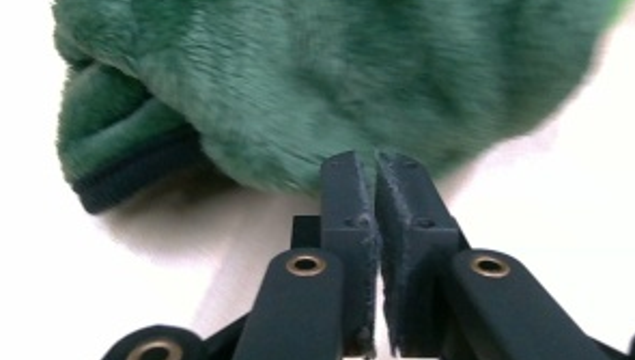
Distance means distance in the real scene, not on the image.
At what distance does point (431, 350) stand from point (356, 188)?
0.101 feet

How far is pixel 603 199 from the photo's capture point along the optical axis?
0.515 feet

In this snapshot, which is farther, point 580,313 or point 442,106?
point 580,313

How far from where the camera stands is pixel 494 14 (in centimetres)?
10.5

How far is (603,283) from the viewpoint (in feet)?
0.474

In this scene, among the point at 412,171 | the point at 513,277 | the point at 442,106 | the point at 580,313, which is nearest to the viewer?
the point at 513,277

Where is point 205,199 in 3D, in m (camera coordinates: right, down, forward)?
(-0.035, 0.006, 0.146)

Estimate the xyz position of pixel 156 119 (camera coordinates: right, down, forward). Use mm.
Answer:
(-42, -16, 123)

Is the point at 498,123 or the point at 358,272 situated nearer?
the point at 358,272

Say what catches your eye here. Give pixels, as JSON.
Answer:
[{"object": "plush", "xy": [334, 33]}]

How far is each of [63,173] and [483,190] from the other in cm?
12.9

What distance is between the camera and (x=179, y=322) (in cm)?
13.1

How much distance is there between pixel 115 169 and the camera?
12.6 cm

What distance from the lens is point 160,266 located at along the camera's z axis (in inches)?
5.37

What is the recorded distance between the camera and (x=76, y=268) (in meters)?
0.134

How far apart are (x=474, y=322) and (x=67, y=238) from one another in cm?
12.0

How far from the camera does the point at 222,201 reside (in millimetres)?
146
